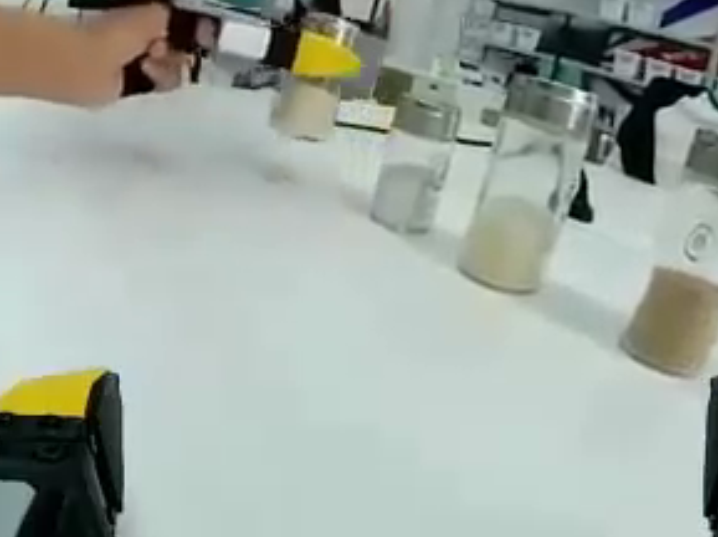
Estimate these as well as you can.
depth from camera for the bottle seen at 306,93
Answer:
0.339 metres.
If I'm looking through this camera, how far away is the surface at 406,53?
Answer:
5.365 metres.
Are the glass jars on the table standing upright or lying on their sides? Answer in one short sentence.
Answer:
The glass jars are standing upright.
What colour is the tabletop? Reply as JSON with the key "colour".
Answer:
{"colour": "white"}
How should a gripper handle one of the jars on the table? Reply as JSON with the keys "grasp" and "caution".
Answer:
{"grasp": "close gently around the sides of the body", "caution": "it looks like glass, so avoid squeezing hard and keep it upright while moving it"}
